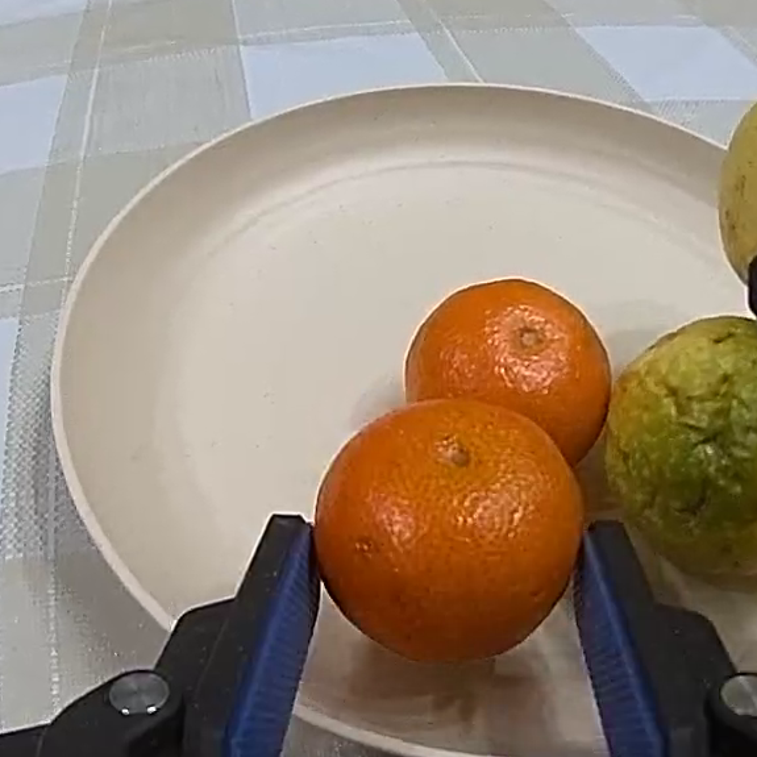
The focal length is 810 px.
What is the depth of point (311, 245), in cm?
26.8
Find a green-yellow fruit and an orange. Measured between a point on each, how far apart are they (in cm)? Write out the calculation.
Green-yellow fruit: pixel (732, 439), depth ≈ 14.7 cm
Orange: pixel (448, 516), depth ≈ 12.2 cm
Gap across the image ≈ 5.5 cm
Depth gap = 14.7 - 12.2 = 2.5 cm
Total distance = √(gap across the image² + depth gap²) = √(5.5² + 2.5²) = 6.0 cm
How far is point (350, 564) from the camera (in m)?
0.125
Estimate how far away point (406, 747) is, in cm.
13.3
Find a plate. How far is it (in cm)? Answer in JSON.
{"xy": [242, 320], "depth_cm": 24.0}
